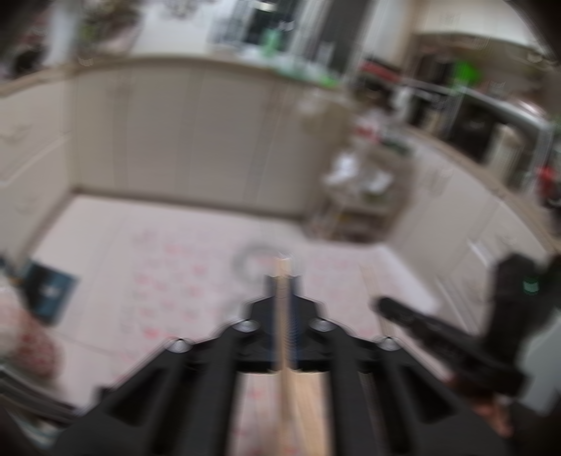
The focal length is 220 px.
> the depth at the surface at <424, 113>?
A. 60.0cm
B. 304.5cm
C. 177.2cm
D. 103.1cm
D
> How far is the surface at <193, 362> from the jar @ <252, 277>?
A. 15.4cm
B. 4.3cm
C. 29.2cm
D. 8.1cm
C
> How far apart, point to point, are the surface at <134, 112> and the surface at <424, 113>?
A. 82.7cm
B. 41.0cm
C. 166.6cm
C
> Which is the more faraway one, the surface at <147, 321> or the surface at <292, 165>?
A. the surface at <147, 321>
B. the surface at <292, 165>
B
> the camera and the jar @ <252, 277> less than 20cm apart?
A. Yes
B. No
B
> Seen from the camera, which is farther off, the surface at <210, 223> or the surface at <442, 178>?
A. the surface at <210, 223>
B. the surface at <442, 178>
A
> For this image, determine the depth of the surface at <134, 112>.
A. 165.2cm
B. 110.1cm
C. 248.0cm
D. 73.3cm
D
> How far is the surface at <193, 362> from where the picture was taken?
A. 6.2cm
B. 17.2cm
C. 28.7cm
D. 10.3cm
A
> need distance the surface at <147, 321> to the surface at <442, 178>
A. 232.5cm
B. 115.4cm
B
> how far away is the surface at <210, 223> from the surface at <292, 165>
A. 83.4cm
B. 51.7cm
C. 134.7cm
B
